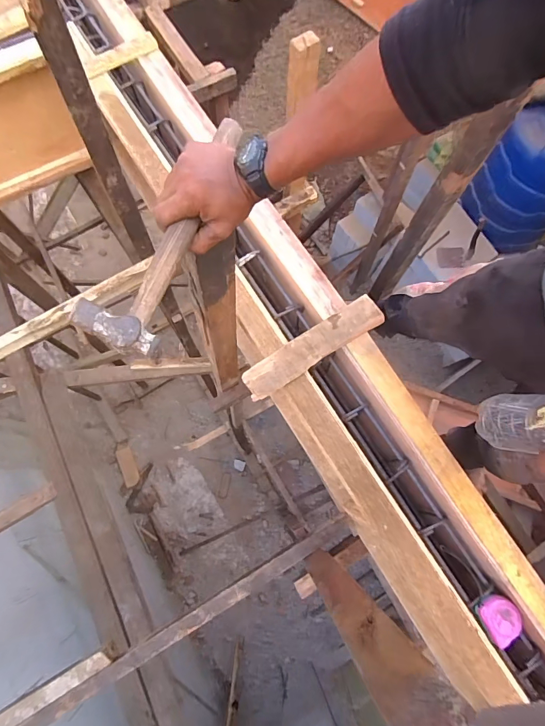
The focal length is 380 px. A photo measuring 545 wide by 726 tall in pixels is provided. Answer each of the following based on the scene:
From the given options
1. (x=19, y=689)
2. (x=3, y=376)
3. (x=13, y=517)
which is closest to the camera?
(x=13, y=517)

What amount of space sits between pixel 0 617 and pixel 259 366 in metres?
1.843

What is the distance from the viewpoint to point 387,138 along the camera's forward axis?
0.347m

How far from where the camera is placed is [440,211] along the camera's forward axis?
3.009ft

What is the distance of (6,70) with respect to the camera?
107.7 centimetres

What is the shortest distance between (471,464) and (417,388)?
98.1cm

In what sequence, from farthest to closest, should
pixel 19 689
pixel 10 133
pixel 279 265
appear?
pixel 19 689 > pixel 10 133 > pixel 279 265

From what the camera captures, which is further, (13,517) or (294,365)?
(13,517)

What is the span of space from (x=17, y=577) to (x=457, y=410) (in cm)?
240.7

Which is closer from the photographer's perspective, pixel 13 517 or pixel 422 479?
pixel 422 479

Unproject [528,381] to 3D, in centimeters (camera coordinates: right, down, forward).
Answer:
(41.8, 2.9, 62.6)

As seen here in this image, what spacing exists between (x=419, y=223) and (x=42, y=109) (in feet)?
4.140

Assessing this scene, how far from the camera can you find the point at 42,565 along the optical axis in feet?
6.752

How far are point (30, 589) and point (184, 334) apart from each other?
148.5 cm

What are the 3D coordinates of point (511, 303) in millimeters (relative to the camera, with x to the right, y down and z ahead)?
(352, -88, 566)

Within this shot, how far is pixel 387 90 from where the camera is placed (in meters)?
0.307

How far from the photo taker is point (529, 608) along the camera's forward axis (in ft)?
2.434

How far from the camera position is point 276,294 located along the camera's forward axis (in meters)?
1.104

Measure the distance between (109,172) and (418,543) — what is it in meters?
1.105

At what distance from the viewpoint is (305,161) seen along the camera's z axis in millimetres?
394

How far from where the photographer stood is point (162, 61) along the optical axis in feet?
3.527

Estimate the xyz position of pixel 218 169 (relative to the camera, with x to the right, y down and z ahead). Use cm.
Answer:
(-5.9, -21.5, 43.0)

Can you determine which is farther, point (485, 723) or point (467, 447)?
point (467, 447)
